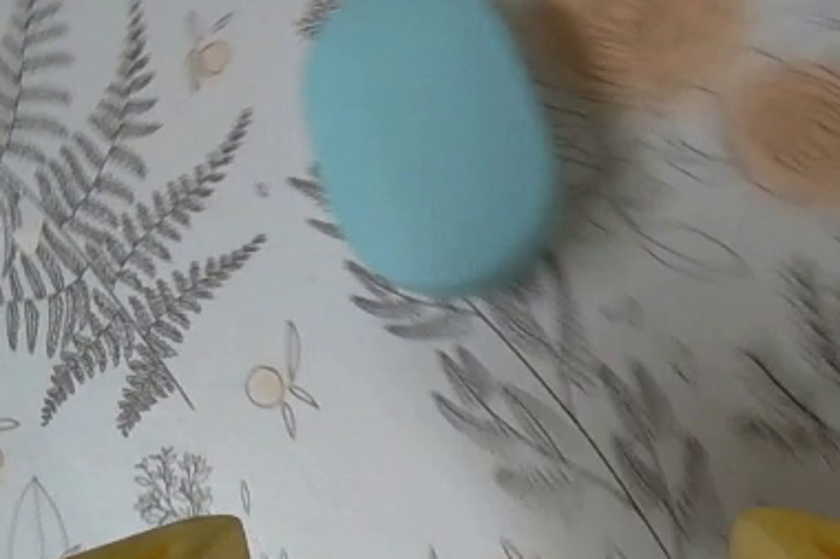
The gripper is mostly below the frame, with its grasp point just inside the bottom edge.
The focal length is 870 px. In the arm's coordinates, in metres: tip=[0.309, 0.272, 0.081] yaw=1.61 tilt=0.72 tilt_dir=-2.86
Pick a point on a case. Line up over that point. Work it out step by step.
Case: pixel (429, 131)
Going straight down, the gripper lands at: (561, 511)
Gap right in the image: about -0.018 m
Gap up in the image: about 0.064 m
Image right, in the arm's axes = (cos(yaw), sin(yaw)) = (cos(1.61), sin(1.61)) = (-0.039, 0.999)
Image up, in the arm's axes = (-sin(yaw), cos(yaw)) = (-0.999, -0.039)
Move = gap right * image right + gap up * image up = -0.018 * (-0.039, 0.999) + 0.064 * (-0.999, -0.039) = (-0.063, -0.020) m
New position = tip + move = (0.309, 0.272) + (-0.063, -0.020) = (0.246, 0.252) m
Distance to move = sqrt((-0.063)^2 + (-0.020)^2) = 0.066 m
Already lined up (within 0.02 m)? 0.066 >= 0.02, so no
